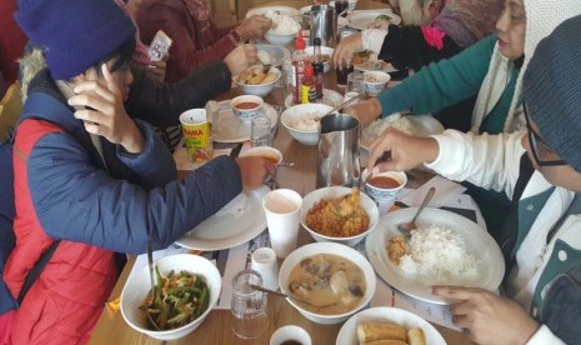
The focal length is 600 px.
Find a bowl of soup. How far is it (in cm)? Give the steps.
Position in the image: (327, 281)
Edges: (279, 274), (374, 289)
Size in pixels = √((374 − 279)² + (289 − 274)²) = 96 px
Actual size ≈ 15.9 cm
Depth = focal length × actual size / size in pixels = 600 × 15.9 / 96 = 99.4 cm
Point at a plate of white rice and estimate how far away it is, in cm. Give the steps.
Position in the image: (436, 254)
Edges: (366, 245), (504, 261)
Size in pixels = √((504 − 366)² + (261 − 245)²) = 139 px
Actual size ≈ 24.6 cm
Depth = focal length × actual size / size in pixels = 600 × 24.6 / 139 = 106.2 cm
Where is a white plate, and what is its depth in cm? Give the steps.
Position in the image: (444, 220)
Edges: (366, 246), (502, 258)
Size in pixels = √((502 − 366)² + (258 − 246)²) = 137 px
Actual size ≈ 24.7 cm
Depth = focal length × actual size / size in pixels = 600 × 24.7 / 137 = 108.2 cm
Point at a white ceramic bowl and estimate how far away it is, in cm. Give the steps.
Position in the image: (144, 288)
Edges: (123, 315), (216, 269)
Size in pixels = √((216 − 123)² + (315 − 269)²) = 104 px
Actual size ≈ 17.3 cm
Depth = focal length × actual size / size in pixels = 600 × 17.3 / 104 = 99.8 cm
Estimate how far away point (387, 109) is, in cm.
152.0
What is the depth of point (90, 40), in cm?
107.1
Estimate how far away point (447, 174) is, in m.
1.245
